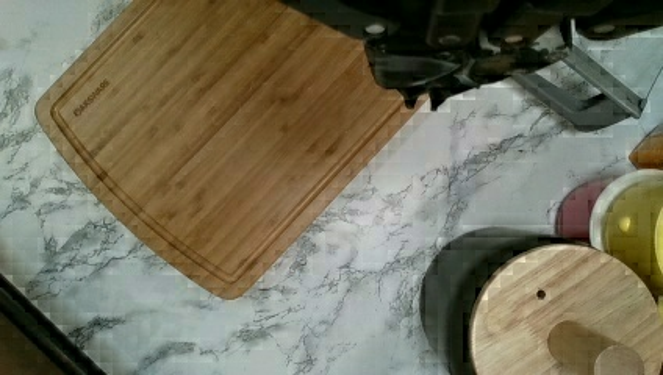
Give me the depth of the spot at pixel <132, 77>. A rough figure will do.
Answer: It's 50 cm away.
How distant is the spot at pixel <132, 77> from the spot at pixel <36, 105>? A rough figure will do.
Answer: Straight line: 10 cm.
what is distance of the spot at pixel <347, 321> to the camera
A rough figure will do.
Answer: The depth is 51 cm.
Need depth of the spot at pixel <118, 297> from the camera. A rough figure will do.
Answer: 50 cm or so.
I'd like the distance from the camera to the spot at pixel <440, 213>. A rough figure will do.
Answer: Around 52 cm.
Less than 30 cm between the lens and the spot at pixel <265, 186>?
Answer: no
